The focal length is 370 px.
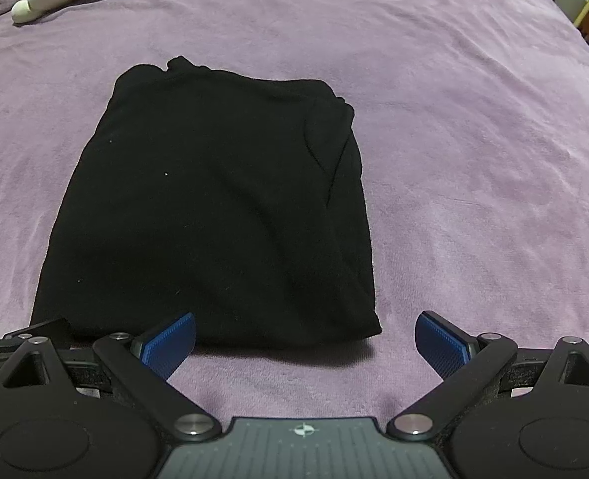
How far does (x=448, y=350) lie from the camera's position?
4.08 inches

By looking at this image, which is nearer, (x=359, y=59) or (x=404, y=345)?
(x=404, y=345)

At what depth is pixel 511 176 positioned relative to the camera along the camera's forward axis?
0.277 metres

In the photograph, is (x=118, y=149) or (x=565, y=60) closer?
(x=118, y=149)

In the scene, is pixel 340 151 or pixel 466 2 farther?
pixel 466 2

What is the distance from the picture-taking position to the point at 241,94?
297mm

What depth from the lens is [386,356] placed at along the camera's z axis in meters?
0.206

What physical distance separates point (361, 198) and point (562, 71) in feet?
1.345

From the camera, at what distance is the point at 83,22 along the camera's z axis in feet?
1.563

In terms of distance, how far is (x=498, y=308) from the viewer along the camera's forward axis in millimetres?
215

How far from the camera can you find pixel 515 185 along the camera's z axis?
10.66 inches

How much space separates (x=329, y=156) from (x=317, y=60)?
0.191 metres

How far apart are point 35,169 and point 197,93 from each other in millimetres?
186

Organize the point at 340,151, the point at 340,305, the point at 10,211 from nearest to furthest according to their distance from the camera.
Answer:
1. the point at 340,305
2. the point at 340,151
3. the point at 10,211

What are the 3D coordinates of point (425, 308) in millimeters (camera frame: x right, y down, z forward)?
(82, 43, 219)

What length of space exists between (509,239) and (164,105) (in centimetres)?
29.5

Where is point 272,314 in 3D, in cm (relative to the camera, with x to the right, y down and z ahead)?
(-1.2, 4.1, 20.1)

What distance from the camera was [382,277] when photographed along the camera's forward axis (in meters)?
0.233

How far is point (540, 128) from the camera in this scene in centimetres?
30.9

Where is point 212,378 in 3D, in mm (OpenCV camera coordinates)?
(-48, 81, 203)

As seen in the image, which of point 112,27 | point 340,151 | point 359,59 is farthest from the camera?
point 112,27

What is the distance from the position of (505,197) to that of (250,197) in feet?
0.660

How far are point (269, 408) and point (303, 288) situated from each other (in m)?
0.072
